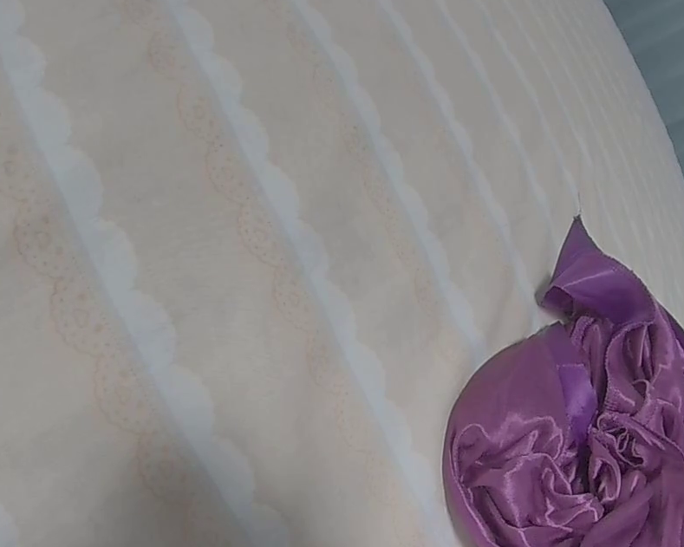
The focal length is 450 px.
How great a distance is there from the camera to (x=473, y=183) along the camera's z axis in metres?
0.29

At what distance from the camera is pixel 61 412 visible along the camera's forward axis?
117 mm

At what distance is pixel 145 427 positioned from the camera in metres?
0.13

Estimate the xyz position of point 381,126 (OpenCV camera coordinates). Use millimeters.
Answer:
(21, -79, 249)

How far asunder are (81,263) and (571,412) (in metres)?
0.25

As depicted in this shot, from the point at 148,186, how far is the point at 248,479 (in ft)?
0.37

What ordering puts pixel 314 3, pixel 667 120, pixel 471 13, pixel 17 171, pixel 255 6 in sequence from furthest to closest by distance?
pixel 667 120, pixel 471 13, pixel 314 3, pixel 255 6, pixel 17 171

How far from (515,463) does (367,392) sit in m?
0.08

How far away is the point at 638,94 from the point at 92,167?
977 mm

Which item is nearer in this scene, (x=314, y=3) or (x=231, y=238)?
(x=231, y=238)

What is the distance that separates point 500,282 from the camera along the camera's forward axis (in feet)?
0.91

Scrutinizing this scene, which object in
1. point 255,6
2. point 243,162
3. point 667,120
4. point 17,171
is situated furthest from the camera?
point 667,120

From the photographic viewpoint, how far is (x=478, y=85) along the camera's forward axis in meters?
0.34

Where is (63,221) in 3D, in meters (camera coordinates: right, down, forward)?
(-0.091, -0.022, 0.137)

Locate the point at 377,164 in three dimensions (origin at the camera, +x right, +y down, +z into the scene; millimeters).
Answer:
(18, -56, 238)

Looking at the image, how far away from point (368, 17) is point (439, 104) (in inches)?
2.72

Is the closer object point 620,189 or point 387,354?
point 387,354

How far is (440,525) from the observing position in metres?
0.19

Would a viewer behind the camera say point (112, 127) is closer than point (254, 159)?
Yes

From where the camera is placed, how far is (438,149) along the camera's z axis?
276mm

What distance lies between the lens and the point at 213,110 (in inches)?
7.40

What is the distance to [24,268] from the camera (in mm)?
125

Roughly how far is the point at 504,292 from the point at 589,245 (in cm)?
15.1
